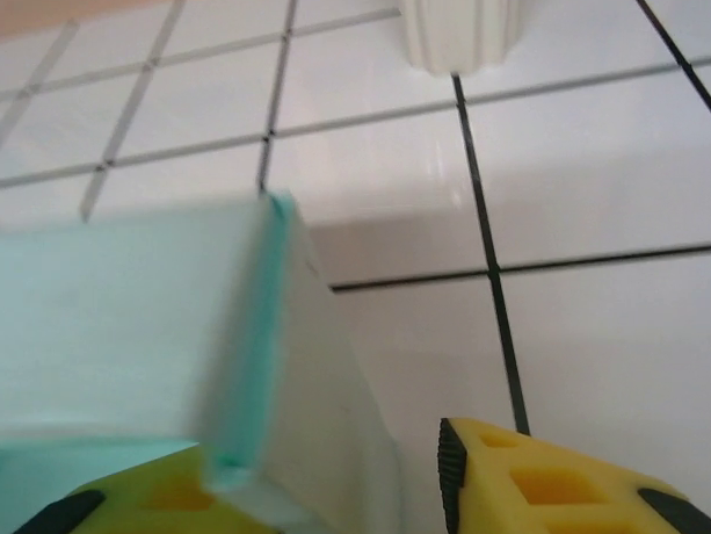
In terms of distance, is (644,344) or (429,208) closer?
(644,344)

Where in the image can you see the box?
[125,329]

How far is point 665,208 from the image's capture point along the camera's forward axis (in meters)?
0.17

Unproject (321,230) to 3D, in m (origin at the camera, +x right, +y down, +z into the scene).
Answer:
(-0.014, -0.016, 0.197)

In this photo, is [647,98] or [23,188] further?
[23,188]

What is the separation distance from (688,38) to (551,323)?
6.65 inches

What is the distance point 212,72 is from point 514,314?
0.24 metres

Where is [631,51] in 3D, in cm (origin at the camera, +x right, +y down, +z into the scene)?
(13.2, -10.3, 21.9)

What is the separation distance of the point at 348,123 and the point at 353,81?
0.115 ft

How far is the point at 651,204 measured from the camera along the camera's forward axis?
169mm

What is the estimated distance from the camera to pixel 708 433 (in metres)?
0.12

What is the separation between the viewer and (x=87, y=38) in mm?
368

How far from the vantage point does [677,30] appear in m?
0.22

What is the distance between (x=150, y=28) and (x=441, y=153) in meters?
0.28

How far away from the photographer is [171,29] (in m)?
0.34

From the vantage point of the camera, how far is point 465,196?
19.0 cm

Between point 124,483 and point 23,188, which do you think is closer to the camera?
point 124,483

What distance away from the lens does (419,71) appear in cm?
24.6
